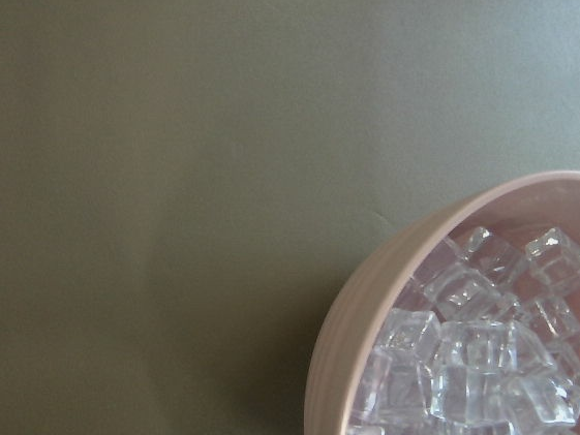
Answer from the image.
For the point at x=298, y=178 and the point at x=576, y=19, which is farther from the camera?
The point at x=576, y=19 is the farther one.
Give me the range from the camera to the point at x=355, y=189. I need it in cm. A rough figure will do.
Somewhere near 25 cm.
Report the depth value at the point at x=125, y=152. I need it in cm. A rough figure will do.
It's about 22 cm away.
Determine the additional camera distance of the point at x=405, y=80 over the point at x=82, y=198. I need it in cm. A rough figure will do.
5 cm.
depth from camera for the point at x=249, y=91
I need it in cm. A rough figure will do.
About 23 cm.
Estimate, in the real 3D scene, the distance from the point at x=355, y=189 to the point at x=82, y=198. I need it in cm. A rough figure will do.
I get 13 cm.
